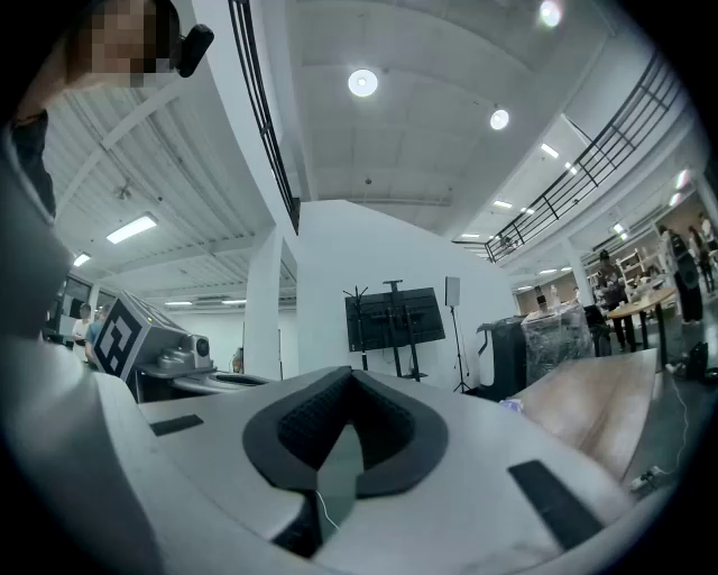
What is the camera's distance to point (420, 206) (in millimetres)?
6251

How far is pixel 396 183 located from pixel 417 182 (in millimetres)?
798

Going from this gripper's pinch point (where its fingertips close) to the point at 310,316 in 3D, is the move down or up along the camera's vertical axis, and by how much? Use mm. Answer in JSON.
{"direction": "down", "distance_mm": 342}

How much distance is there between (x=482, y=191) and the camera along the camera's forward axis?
15.645ft

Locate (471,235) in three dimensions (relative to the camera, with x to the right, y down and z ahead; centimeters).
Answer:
(587.4, -257.5, 725.0)

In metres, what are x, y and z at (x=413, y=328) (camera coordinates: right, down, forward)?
(0.745, 0.514, 2.012)

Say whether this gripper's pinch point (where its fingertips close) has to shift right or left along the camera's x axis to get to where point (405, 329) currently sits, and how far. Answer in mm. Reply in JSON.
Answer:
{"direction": "right", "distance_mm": 642}

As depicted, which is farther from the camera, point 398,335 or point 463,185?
point 463,185

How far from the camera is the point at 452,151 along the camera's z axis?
4.024m

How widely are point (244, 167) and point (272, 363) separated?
156.3 centimetres

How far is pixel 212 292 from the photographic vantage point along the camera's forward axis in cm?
310.4

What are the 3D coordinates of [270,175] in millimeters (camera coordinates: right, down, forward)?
(-855, -1157, 1478)

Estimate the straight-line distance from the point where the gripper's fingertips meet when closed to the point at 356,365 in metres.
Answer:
2.223

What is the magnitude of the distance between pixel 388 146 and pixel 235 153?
15.652 feet

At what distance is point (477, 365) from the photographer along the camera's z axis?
224.2cm

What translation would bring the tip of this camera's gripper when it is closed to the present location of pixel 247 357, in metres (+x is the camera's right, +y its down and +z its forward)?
(-0.871, 0.532, 1.111)

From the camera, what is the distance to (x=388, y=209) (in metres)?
6.330

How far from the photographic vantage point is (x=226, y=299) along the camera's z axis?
353.5cm

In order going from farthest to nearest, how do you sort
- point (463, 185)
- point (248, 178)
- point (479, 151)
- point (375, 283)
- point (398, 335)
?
point (463, 185), point (479, 151), point (375, 283), point (398, 335), point (248, 178)

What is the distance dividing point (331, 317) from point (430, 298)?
4.475 ft

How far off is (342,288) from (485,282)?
271.9cm

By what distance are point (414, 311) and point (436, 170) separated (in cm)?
544.4

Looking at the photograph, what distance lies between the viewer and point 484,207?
5.165 m

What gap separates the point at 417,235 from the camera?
114.09 inches

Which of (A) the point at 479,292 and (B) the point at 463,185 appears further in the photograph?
(B) the point at 463,185

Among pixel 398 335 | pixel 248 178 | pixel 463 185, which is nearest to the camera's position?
pixel 248 178

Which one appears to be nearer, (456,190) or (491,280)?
(491,280)
